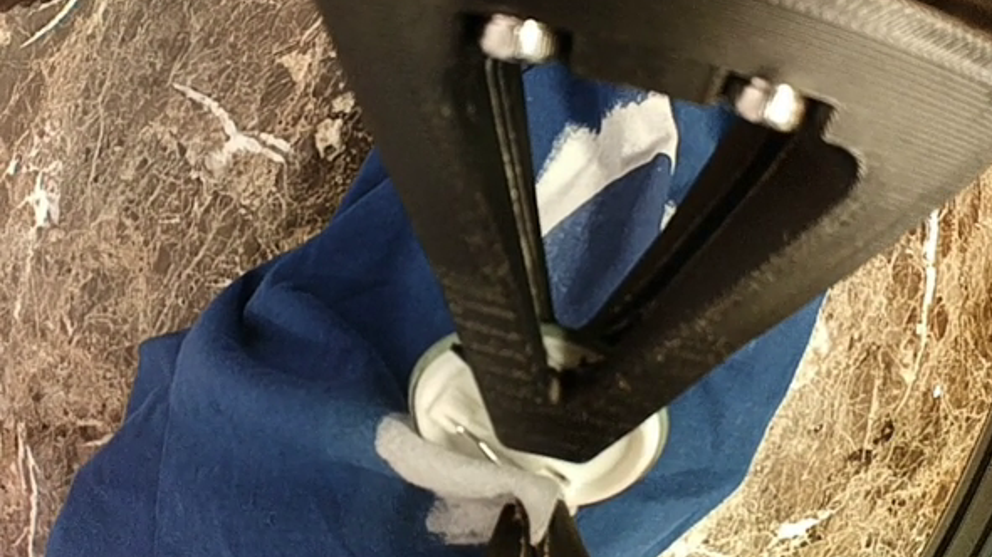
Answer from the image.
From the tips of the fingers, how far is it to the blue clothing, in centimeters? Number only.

7.8

